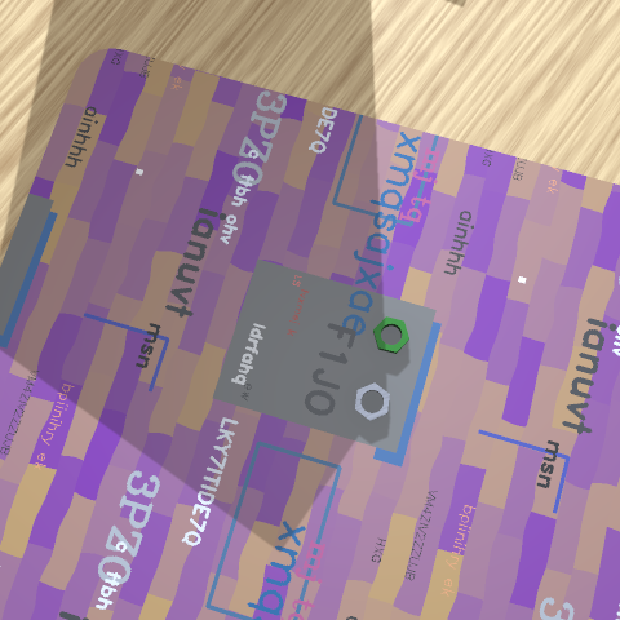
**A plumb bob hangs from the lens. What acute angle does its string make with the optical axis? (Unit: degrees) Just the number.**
11

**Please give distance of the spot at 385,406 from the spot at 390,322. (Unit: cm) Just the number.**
3

